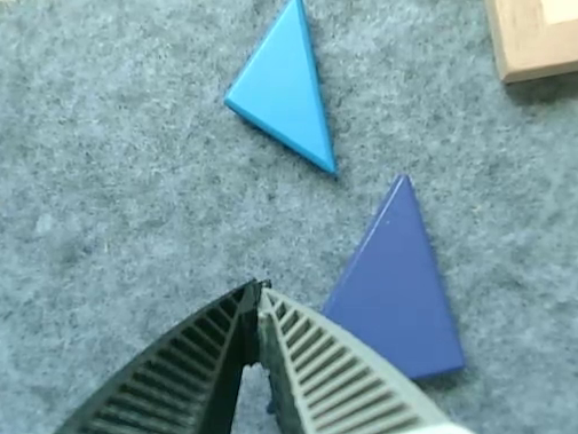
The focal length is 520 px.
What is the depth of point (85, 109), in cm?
14.9
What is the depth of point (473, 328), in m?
0.125
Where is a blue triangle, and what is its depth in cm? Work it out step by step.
Location: (274, 94)
Endpoints: (224, 100), (317, 82)
Size in the image = sqrt((317 - 224)^2 + (100 - 82)^2) = 95 px
True size ≈ 2.4 cm
Distance = focal length * true size / size in the image = 520 * 2.4 / 95 = 13.1 cm
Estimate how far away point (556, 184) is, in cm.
12.3
